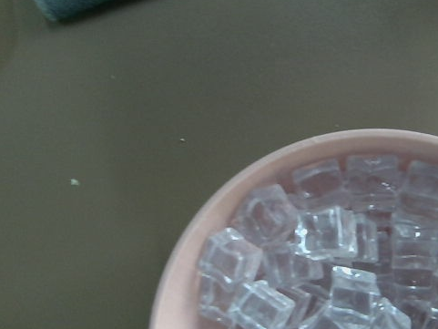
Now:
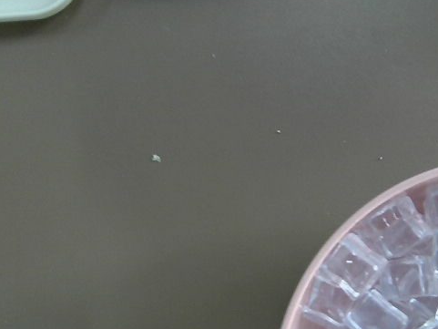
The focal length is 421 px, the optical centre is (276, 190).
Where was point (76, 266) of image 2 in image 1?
[14, 295]
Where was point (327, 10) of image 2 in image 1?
[214, 16]
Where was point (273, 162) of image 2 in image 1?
[182, 170]
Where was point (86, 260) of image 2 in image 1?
[23, 288]
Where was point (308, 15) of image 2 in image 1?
[196, 24]
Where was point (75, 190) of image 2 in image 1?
[4, 223]
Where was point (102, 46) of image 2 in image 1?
[12, 86]
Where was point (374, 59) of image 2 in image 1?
[265, 56]
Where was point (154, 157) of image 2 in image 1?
[72, 181]
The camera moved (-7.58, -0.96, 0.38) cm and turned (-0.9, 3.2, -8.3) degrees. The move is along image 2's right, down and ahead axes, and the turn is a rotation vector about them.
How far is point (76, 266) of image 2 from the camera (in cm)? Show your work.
Match in image 1: (14, 295)
Lens distortion: small
Without the rotation = (14, 295) rotated by (0.9, -3.2, 8.3) degrees = (-31, 250)
Parallax in x = -31 - 76 = -107 px
Pixels from centre = -31 - 276 = -307 px
Depth = (focal length × move right - pixels from centre × move ahead) / parallax = (421 × (-7.58) - (-307) × 0.38) / (-107) = (-3191.18 - (-116.66)) / (-107) = -3074.52 / (-107) = 28.7 cm
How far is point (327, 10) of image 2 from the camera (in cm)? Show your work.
Match in image 1: (214, 16)
Lens distortion: small
Without the rotation = (214, 16) rotated by (0.9, -3.2, 8.3) degrees = (216, -2)
Parallax in x = 216 - 327 = -111 px
Pixels from centre = 216 - 276 = -60 px
Depth = (focal length × move right - pixels from centre × move ahead) / parallax = (421 × (-7.58) - (-60) × 0.38) / (-111) = (-3191.18 - (-22.8)) / (-111) = -3168.38 / (-111) = 28.5 cm
